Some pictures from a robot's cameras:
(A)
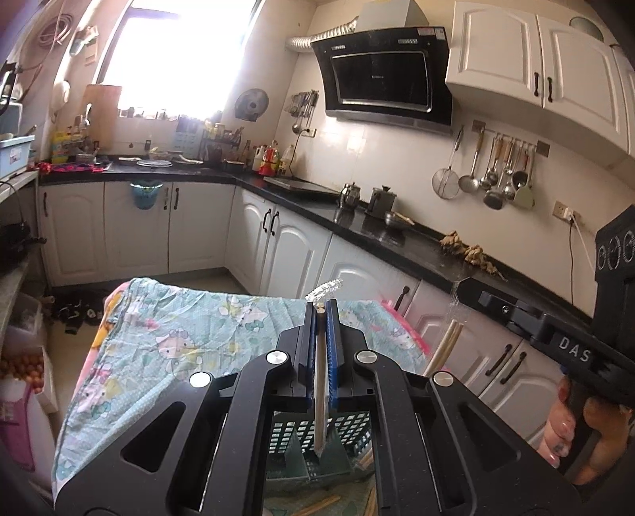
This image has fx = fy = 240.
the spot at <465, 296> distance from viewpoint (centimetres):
14
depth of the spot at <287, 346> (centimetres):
9
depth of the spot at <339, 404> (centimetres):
6
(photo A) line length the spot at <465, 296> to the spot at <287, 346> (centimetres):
12
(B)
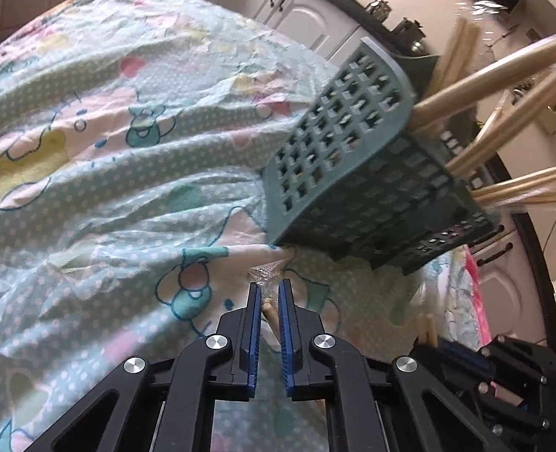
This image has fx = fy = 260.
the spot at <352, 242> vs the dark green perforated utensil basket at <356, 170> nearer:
dark green perforated utensil basket at <356, 170>
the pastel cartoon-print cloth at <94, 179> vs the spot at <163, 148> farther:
spot at <163, 148>
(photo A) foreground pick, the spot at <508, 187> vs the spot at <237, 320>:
spot at <237, 320>
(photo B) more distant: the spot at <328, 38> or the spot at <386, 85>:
spot at <328, 38>
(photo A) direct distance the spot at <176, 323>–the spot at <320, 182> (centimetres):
145
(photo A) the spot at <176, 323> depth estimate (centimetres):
44
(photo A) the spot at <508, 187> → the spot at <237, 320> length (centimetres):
120
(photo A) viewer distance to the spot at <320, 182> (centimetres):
170
